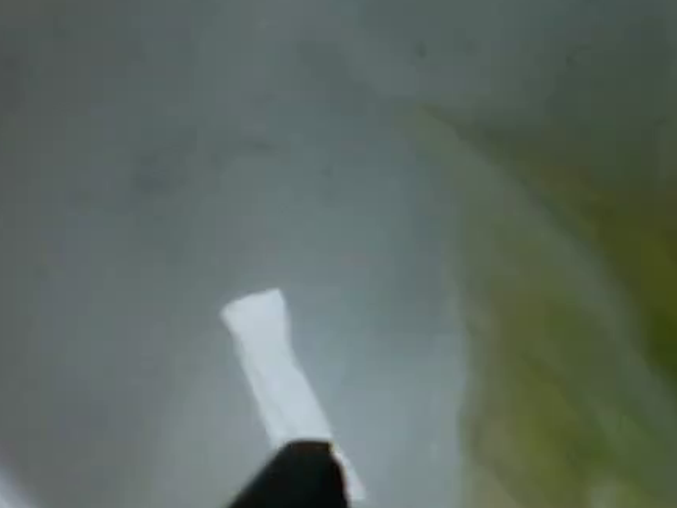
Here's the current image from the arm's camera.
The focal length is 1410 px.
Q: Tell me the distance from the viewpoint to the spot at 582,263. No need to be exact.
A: 12 cm
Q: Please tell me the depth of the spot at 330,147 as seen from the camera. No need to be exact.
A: 13 cm
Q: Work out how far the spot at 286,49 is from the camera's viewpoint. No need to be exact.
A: 13 cm
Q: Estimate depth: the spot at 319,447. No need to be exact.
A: 12 cm
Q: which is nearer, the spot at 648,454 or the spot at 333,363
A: The spot at 648,454
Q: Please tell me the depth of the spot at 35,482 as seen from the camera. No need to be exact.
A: 15 cm
